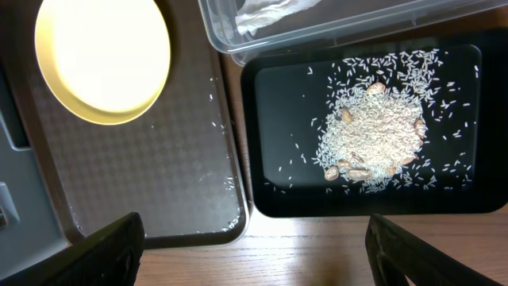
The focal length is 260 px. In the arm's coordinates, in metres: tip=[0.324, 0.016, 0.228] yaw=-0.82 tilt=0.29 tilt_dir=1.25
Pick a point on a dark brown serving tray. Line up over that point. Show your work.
Dark brown serving tray: at (152, 166)
Going straight down, the gripper lands at: (279, 136)
Gap right in the picture ≈ -0.176 m
Gap up in the picture ≈ -0.048 m
Picture right, in the arm's axes = (cos(yaw), sin(yaw)) = (cos(-0.82), sin(-0.82)) = (0.682, -0.731)
Picture up, in the arm's axes = (-sin(yaw), cos(yaw)) = (0.731, 0.682)
Move = gap right * picture right + gap up * picture up = -0.176 * (0.682, -0.731) + (-0.048) * (0.731, 0.682) = (-0.155, 0.096) m
Target = tip + move = (0.324, 0.016) + (-0.155, 0.096) = (0.169, 0.112) m
Length of the move = sqrt((-0.155)^2 + 0.096^2) = 0.182 m
Lined up before the move (within 0.02 m)? 0.182 >= 0.02, so no
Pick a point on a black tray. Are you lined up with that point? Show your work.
Black tray: at (279, 115)
Going straight down, the gripper lands at: (279, 136)
Gap right in the picture ≈ 0.000 m
Gap up in the picture ≈ 0.027 m
Picture right, in the arm's axes = (cos(yaw), sin(yaw)) = (cos(-0.82), sin(-0.82)) = (0.682, -0.731)
Picture up, in the arm's axes = (-sin(yaw), cos(yaw)) = (0.731, 0.682)
Move = gap right * picture right + gap up * picture up = 0.000 * (0.682, -0.731) + 0.027 * (0.731, 0.682) = (0.020, 0.018) m
Target = tip + move = (0.324, 0.016) + (0.020, 0.018) = (0.344, 0.034) m
Length of the move = sqrt(0.020^2 + 0.018^2) = 0.027 m
Lined up (within 0.02 m)? 0.027 >= 0.02, so no
